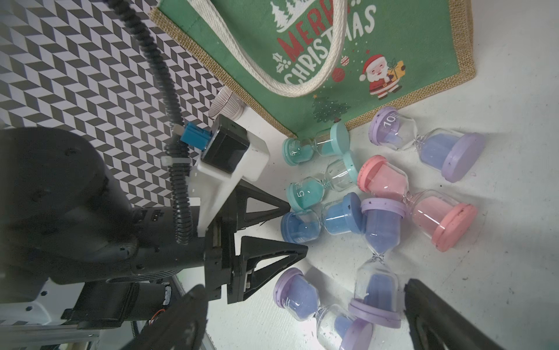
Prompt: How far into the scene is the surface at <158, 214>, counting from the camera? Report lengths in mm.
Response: 172 mm.

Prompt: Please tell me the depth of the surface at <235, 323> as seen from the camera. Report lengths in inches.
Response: 11.1 in.

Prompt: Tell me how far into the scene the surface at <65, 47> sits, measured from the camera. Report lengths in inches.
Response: 17.8 in.

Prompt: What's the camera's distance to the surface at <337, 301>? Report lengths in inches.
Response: 8.4 in.

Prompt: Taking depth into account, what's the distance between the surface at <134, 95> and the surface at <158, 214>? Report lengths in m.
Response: 0.564 m.

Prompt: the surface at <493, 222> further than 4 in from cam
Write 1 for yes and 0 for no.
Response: 1

